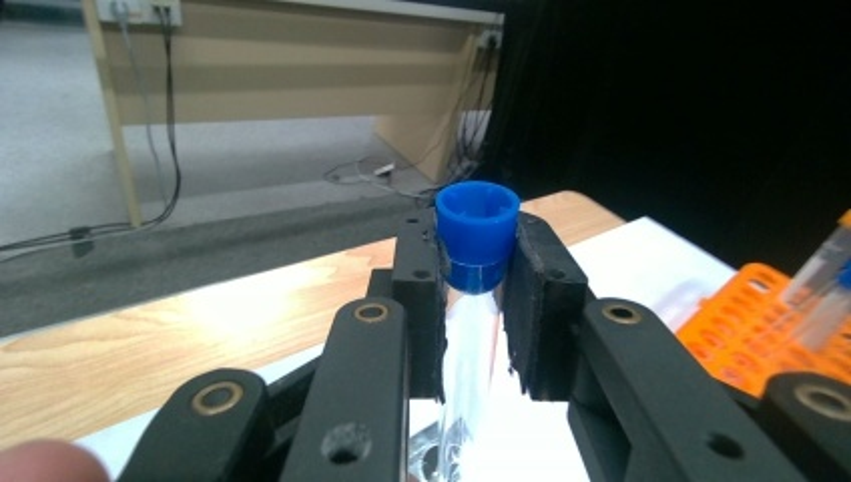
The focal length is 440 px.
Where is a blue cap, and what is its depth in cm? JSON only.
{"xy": [476, 205], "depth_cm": 10.1}
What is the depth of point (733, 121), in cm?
95.5
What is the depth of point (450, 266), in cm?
9.4
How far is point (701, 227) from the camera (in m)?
1.046
